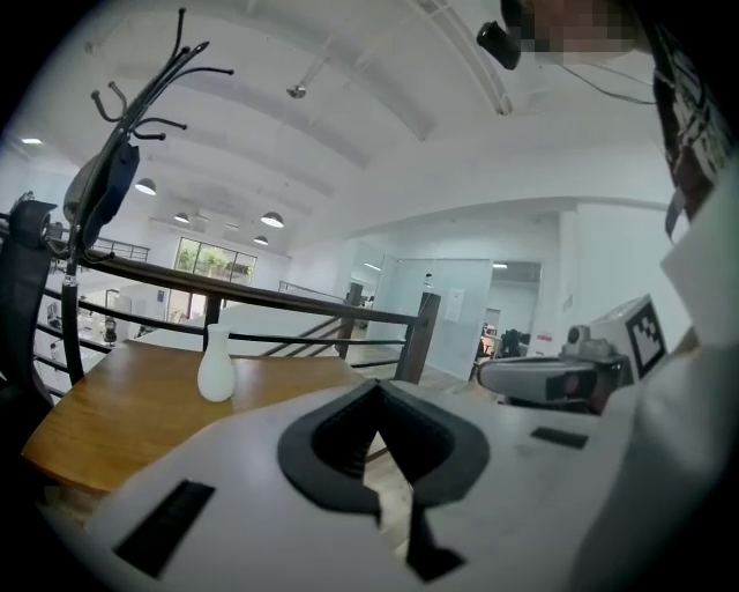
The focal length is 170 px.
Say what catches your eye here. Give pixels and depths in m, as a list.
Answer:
- flower pot [216,368]: 0.333 m

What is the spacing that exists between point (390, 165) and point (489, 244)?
2309 mm

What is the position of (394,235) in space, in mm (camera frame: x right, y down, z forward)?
(609, -1563, 4416)

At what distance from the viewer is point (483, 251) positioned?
117.95 inches

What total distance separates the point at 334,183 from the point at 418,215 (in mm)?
2892

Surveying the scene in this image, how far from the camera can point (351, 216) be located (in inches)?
124.22

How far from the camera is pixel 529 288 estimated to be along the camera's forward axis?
4435mm

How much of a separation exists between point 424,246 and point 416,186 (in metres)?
2.138

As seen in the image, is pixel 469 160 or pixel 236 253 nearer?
pixel 469 160

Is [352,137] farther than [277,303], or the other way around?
[352,137]

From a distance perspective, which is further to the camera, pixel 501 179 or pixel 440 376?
pixel 440 376

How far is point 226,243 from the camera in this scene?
4679 millimetres

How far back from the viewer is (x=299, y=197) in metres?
4.272

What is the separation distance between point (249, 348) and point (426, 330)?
207.1cm

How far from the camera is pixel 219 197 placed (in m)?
3.934

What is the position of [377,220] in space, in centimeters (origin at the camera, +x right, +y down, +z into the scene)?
(9.0, -114.3, 254.6)

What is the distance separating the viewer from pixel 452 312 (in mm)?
3375

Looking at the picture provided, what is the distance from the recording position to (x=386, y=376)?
102.99 inches
